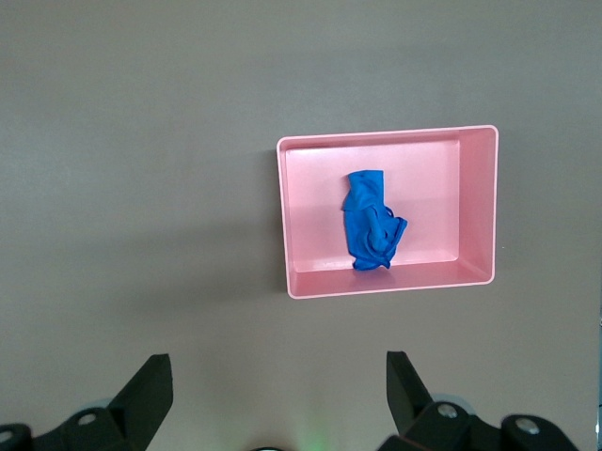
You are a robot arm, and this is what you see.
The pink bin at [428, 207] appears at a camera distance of 627mm.
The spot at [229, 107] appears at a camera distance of 585mm.
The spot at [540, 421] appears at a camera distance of 96mm.
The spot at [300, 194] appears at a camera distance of 617mm.
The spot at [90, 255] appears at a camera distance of 621mm.
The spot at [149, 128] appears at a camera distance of 587mm.
